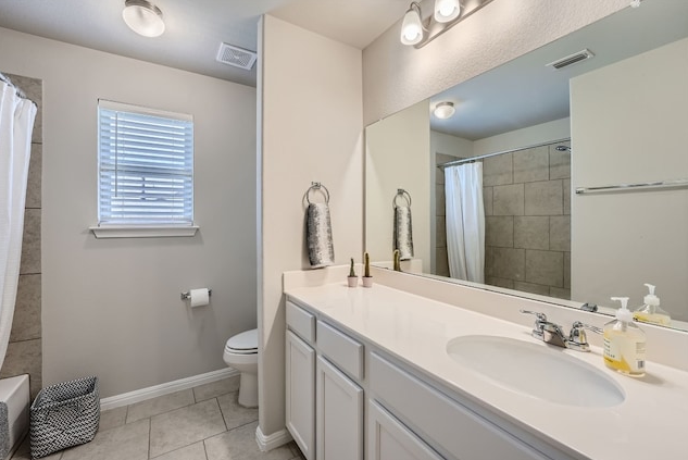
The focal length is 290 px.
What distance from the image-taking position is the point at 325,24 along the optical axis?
1.74 metres

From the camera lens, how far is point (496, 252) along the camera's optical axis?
1.31 m

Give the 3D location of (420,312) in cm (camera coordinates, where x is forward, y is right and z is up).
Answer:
(132, 34, -37)

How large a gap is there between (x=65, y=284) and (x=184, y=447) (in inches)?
50.2

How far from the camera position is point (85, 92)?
75.6 inches

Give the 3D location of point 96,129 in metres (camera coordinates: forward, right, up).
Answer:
(1.95, -1.66, 0.67)

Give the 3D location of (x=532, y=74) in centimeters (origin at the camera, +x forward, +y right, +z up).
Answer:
(119, 76, 63)

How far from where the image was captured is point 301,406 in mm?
1484

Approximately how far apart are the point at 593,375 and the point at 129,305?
2547 millimetres

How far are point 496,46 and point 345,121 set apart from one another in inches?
37.0

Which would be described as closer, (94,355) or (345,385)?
(345,385)

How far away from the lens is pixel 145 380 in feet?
6.92

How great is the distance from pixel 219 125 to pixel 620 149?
2424mm

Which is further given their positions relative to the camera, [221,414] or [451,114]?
[221,414]

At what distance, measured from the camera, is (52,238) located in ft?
6.04

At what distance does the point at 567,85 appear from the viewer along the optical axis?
108cm

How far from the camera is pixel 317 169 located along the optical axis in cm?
182

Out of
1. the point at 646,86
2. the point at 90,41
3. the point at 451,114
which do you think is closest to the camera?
the point at 646,86

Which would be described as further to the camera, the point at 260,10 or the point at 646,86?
the point at 260,10

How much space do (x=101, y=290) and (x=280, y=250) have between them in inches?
52.8

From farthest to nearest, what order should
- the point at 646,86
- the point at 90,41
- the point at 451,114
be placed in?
1. the point at 90,41
2. the point at 451,114
3. the point at 646,86

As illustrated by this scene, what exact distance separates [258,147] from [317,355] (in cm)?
119

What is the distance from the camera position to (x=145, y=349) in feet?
6.93
